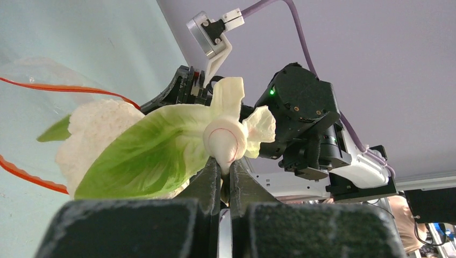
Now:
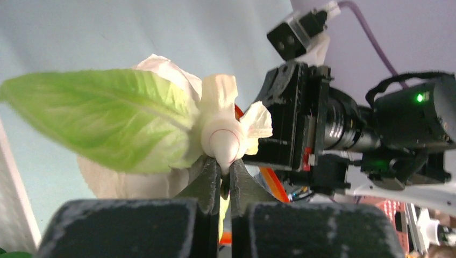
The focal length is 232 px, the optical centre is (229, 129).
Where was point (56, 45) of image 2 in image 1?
out of view
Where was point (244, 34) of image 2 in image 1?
[136, 76]
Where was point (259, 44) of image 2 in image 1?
[153, 85]
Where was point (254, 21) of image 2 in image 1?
[146, 65]
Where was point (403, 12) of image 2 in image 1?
[262, 55]
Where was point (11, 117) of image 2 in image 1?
out of view
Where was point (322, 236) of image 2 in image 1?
on the gripper
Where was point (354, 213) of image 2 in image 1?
on the gripper
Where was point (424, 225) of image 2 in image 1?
hidden
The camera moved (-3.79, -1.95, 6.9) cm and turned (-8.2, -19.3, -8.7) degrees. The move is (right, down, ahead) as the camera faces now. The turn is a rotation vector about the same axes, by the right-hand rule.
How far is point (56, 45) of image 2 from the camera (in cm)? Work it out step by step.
In image 1: out of view, so can't triangulate
Depth ≈ 30.5 cm
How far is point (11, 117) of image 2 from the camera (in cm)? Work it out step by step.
In image 1: out of view, so can't triangulate
Depth ≈ 27.3 cm
